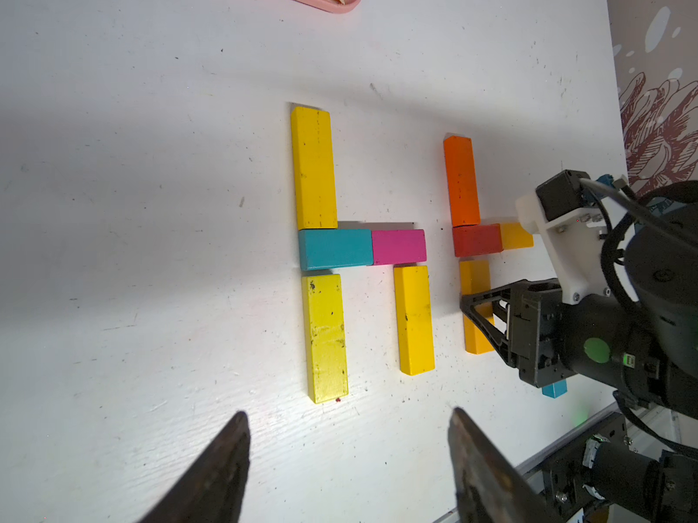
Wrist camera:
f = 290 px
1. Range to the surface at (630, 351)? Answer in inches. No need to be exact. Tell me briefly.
Looking through the camera, the surface at (630, 351) is about 7 inches away.
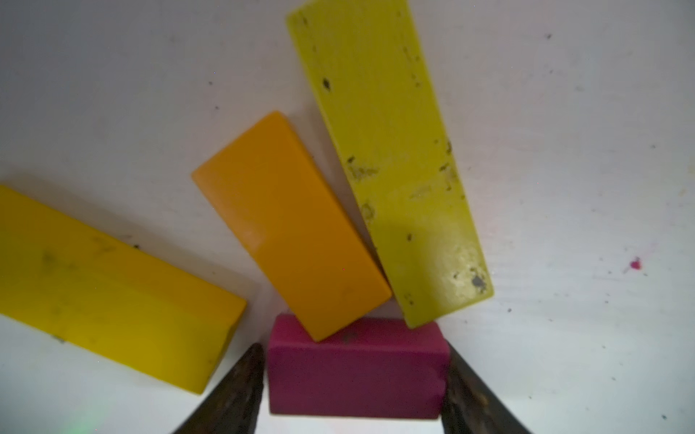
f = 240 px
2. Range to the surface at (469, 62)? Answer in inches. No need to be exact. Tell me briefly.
Looking through the camera, the surface at (469, 62) is about 3 inches away.
